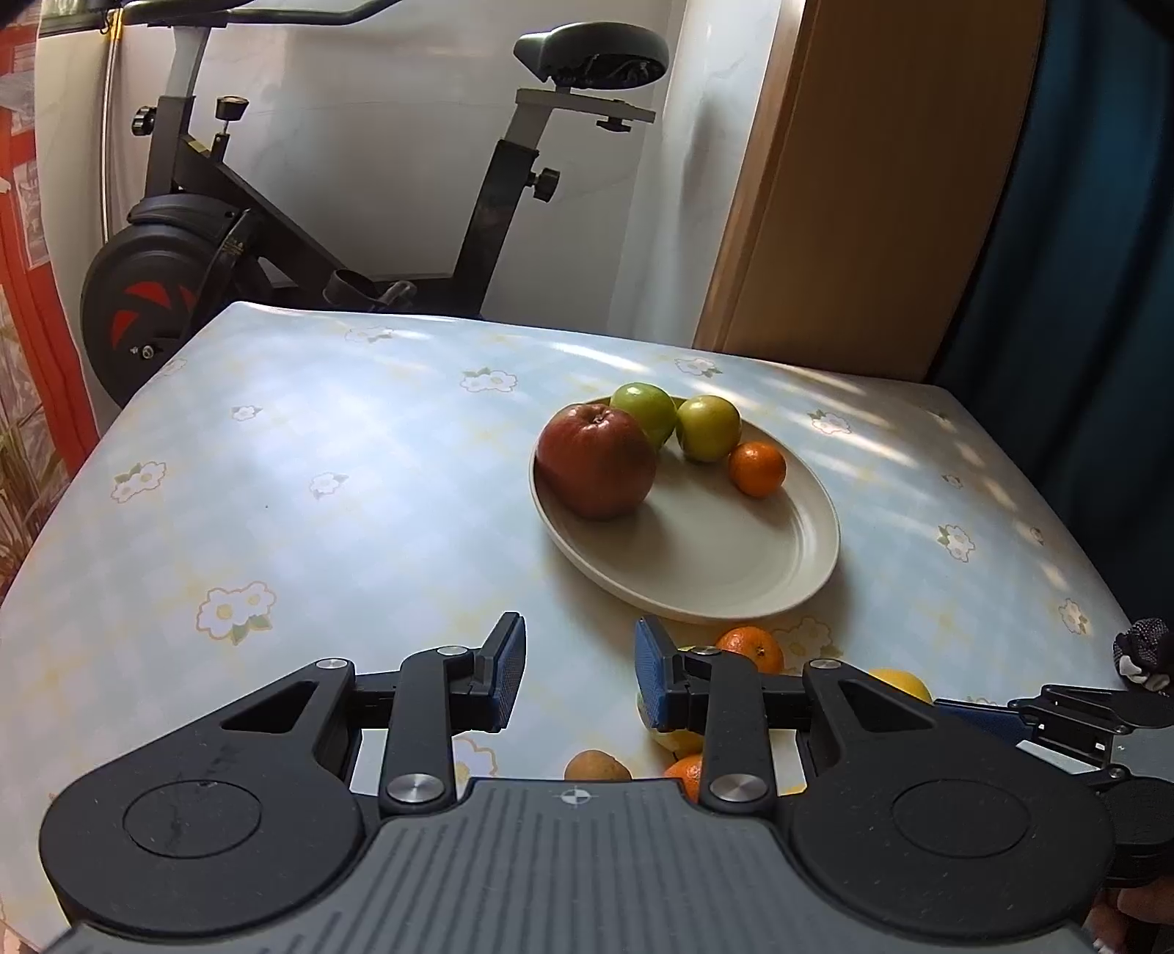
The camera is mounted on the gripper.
Input: Which side of the exercise bike @ x=197, y=240, right or left in the camera view, faces away from the green apple @ x=706, y=422?
Output: Left
Input: If a robot correctly reported which side of the green apple @ x=706, y=422 the exercise bike @ x=197, y=240 is on, what did it report, left or right?
Output: Left
